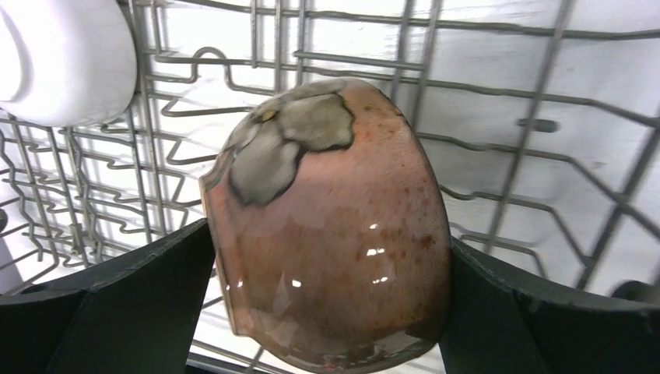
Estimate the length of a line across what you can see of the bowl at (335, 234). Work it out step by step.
Real span ≈ 7.4 cm
Opposite edges: (215, 254), (443, 205)
Span in the image = √((443 − 215)² + (254 − 205)²) = 233 px
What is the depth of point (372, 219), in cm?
9.7
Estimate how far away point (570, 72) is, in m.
0.16
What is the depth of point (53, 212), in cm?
32.1
